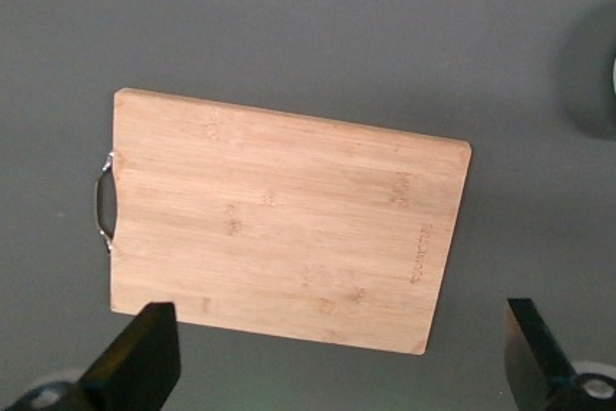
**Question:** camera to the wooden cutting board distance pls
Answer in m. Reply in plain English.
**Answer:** In this image, the depth of the wooden cutting board is roughly 0.548 m.

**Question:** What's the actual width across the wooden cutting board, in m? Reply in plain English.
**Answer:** The wooden cutting board is approximately 0.327 m in width.

